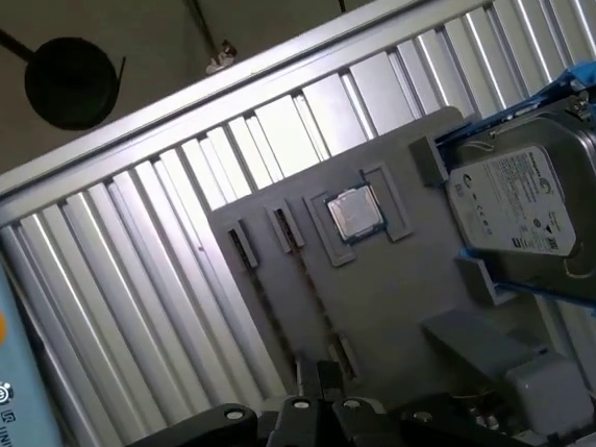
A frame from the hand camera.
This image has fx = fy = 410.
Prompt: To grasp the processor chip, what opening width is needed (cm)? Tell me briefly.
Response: Around 3.3 centimetres, I'd say.

